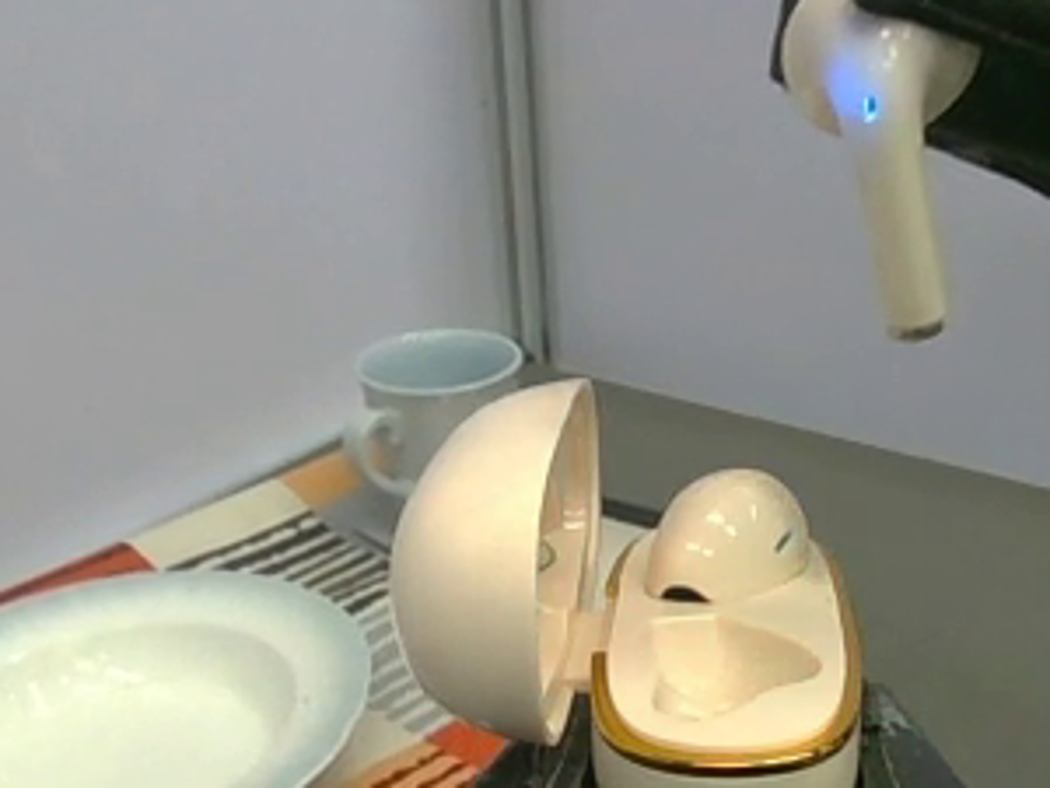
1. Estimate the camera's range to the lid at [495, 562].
10.3 cm
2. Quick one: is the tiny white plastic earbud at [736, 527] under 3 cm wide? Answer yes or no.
yes
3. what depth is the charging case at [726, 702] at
11.0 cm
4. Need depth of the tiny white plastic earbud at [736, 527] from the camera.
12.8 cm
